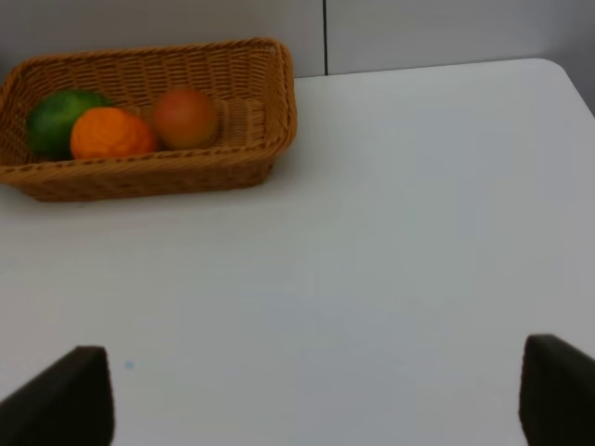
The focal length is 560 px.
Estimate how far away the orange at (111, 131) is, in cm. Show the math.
Real span ~ 6.7 cm
Endpoints: (71, 134), (150, 129)
Span in the image = sqrt((150 - 71)**2 + (134 - 129)**2) = 79 px
Distance = focal length * real span / span in the image = 560 * 6.7 / 79 = 47.5 cm
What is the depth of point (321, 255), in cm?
48.0
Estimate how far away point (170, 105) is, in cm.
53.4
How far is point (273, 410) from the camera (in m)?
0.392
